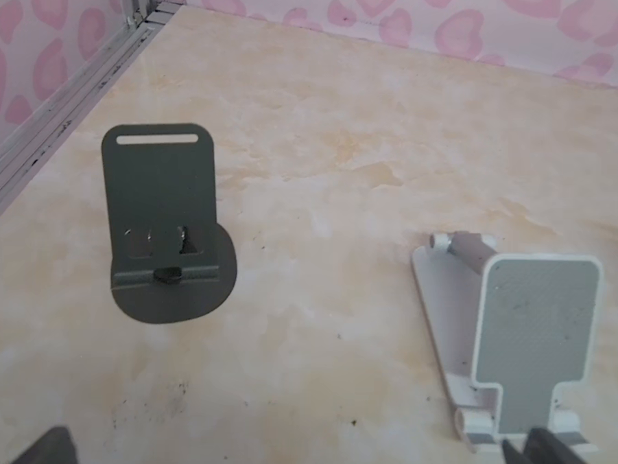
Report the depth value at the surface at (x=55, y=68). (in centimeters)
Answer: 47.3
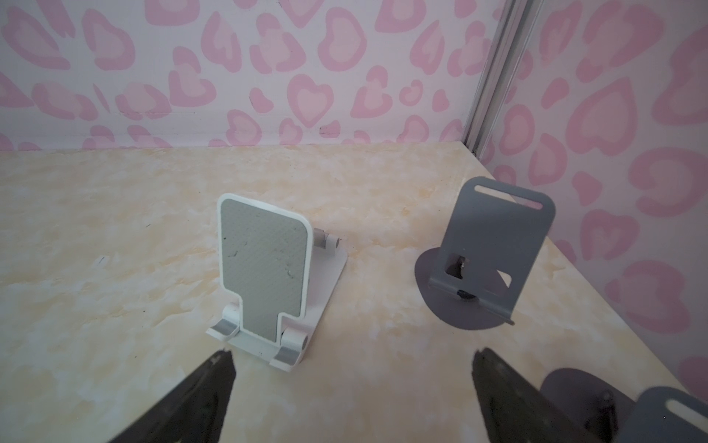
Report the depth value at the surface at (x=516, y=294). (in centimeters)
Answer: 17.0
